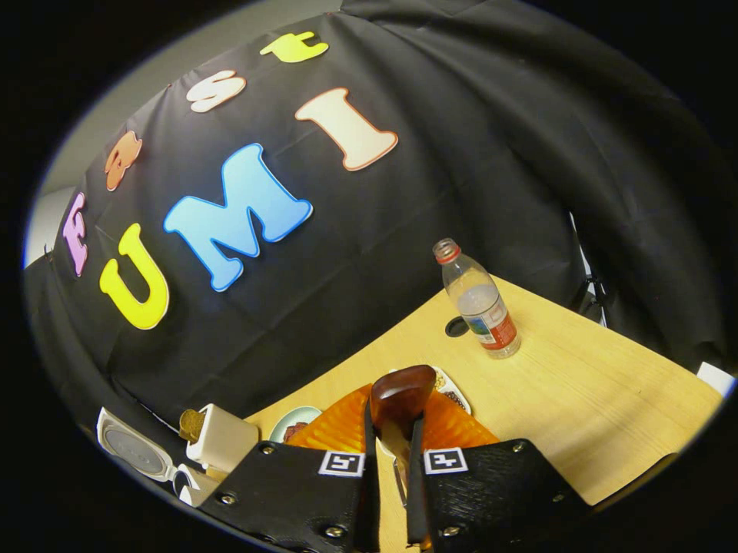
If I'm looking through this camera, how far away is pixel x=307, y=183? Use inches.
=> 22 inches
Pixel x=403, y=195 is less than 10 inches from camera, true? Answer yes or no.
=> no
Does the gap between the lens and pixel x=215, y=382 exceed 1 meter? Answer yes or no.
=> no
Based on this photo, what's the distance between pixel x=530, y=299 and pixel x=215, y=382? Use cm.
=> 90 centimeters
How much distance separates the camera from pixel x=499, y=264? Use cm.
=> 62 centimeters
